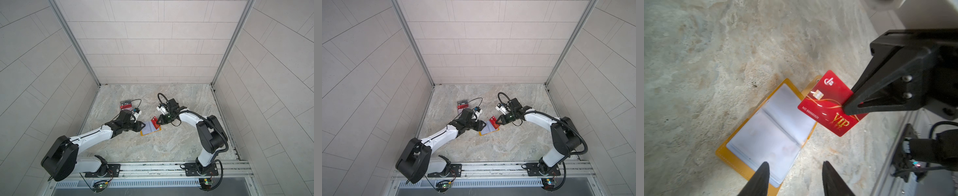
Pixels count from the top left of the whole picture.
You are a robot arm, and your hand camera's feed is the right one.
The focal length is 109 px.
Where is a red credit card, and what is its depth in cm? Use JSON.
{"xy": [826, 101], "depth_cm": 13.2}
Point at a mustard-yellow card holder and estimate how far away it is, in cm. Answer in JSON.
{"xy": [723, 154], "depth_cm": 14.5}
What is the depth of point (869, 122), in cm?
31.5
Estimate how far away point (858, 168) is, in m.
0.257
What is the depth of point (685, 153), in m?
0.134
